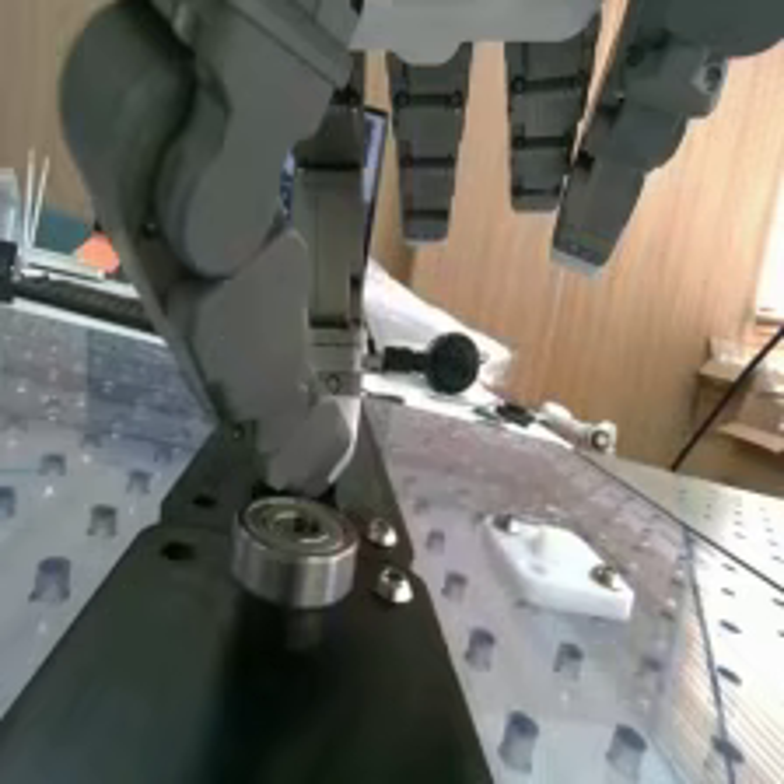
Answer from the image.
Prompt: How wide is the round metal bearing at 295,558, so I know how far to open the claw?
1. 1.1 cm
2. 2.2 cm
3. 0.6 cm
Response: 2

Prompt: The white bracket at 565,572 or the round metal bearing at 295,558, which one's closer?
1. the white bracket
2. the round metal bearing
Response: 2

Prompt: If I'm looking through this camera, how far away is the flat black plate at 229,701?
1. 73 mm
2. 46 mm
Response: 1

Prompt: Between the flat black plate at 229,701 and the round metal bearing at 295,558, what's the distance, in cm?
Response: 1.9 cm

